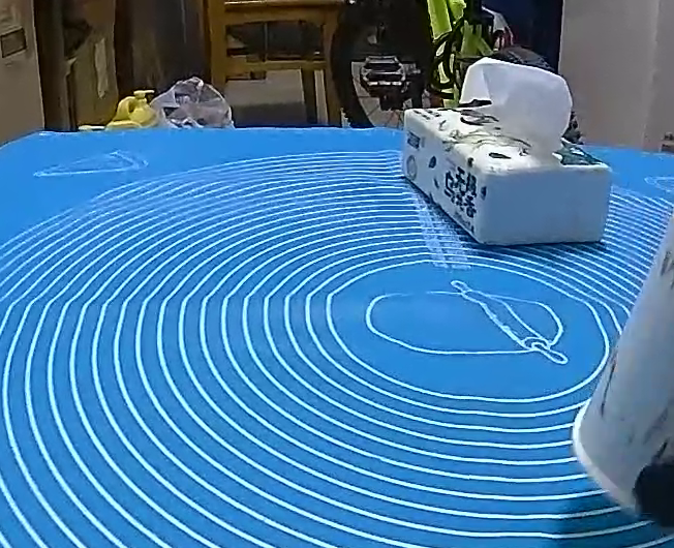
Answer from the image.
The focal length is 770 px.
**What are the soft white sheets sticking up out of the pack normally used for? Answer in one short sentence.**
They are normally used for wiping hands, faces or small spills.

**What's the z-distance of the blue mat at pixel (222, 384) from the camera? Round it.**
About 29cm from the camera.

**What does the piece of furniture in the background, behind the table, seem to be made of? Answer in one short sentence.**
It seems to be made of wood.

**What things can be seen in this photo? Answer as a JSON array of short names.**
["blue mat with white rings", "pack of tissues", "white cylindrical object", "wooden chair", "wheel with a tire", "clear plastic bag", "yellow object"]

